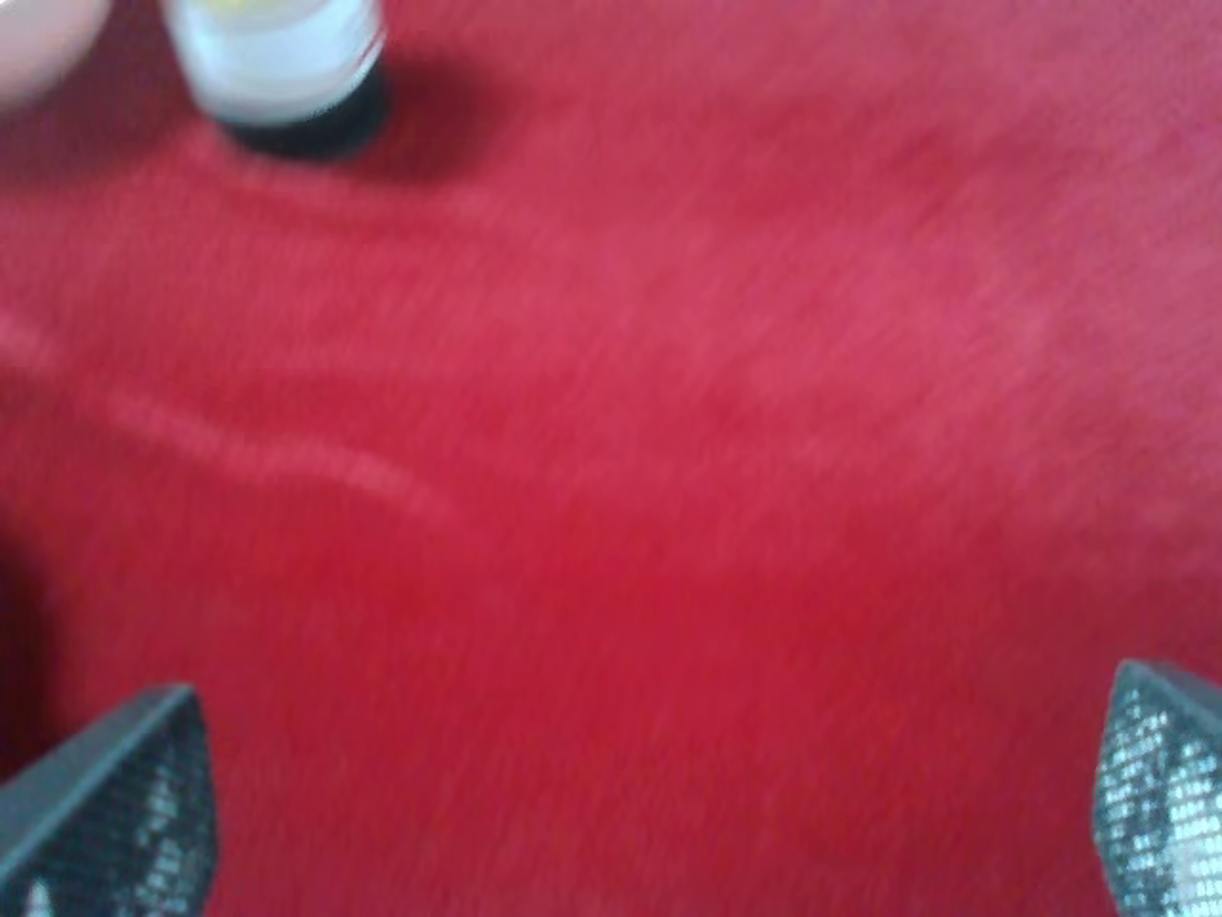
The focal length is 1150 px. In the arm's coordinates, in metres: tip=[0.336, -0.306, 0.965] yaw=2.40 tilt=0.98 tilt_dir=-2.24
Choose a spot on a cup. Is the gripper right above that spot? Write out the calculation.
Cup: pixel (285, 75)
Spot straight below the gripper: below the picture
Offset right in the picture ≈ -0.150 m
Offset up in the picture ≈ 0.347 m
Picture right, in the arm's axes = (cos(yaw), sin(yaw)) = (cos(2.40), sin(2.40)) = (-0.737, 0.675)
Picture up, in the arm's axes = (-sin(yaw), cos(yaw)) = (-0.675, -0.737)
Move = offset right × picture right + offset up × picture up = -0.150 × (-0.737, 0.675) + 0.347 × (-0.675, -0.737) = (-0.124, -0.357) m
New position = tip + move = (0.336, -0.306) + (-0.124, -0.357) = (0.212, -0.663) m
Length of the move = √((-0.124)² + (-0.357)²) = 0.378 m
Lined up (within 0.02 m)? 0.378 ≥ 0.02, so no
